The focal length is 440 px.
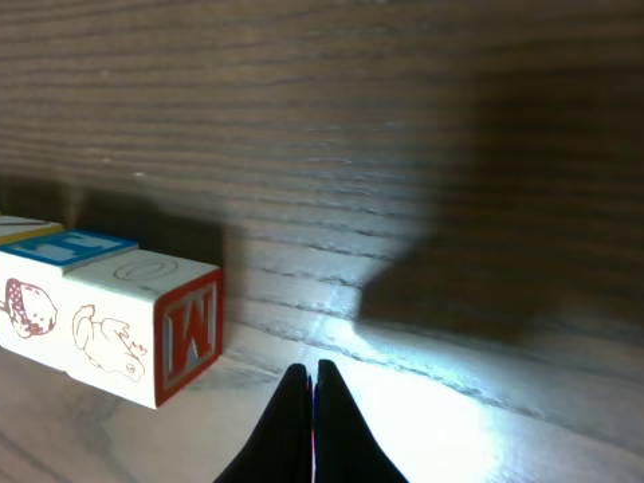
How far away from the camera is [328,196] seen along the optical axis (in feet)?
0.358

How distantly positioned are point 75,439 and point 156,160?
120 millimetres

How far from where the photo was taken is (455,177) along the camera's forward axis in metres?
0.098

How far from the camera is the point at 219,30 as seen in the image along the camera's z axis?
0.362 feet

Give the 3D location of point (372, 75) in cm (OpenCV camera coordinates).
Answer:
(1.1, -3.8, 10.0)

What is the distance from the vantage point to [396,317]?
109 millimetres

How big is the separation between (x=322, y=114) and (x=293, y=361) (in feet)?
0.221

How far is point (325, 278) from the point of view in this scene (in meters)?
0.114

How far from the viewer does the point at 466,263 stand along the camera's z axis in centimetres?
10.1

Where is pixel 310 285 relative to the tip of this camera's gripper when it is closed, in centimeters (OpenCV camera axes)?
(0.1, -2.3, 2.1)

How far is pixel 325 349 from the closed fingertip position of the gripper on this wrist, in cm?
2.5

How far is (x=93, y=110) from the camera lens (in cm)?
13.0

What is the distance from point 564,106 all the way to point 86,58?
0.128m

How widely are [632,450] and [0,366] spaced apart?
0.216m

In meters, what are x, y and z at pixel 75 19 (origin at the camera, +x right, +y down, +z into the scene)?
(-0.073, -0.066, 0.126)

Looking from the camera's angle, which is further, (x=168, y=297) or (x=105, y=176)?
(x=105, y=176)

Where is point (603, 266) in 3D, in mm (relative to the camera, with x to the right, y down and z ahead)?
(58, 5, 92)

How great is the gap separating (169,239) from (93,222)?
31 millimetres

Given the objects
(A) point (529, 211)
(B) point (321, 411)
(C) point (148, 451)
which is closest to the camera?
(B) point (321, 411)

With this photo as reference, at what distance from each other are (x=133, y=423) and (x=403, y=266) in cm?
11.4

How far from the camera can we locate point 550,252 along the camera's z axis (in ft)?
0.310

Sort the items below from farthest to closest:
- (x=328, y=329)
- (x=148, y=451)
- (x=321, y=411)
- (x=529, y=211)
(x=148, y=451) > (x=328, y=329) > (x=529, y=211) > (x=321, y=411)

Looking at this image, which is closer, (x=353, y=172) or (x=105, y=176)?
(x=353, y=172)

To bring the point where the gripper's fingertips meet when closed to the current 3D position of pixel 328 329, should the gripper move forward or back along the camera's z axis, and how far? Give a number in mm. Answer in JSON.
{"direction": "forward", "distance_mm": 22}

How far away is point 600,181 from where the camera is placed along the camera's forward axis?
8.9 cm

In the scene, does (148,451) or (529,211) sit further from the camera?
(148,451)

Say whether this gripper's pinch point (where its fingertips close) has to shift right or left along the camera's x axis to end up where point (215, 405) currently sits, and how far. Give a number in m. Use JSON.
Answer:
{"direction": "left", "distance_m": 0.030}
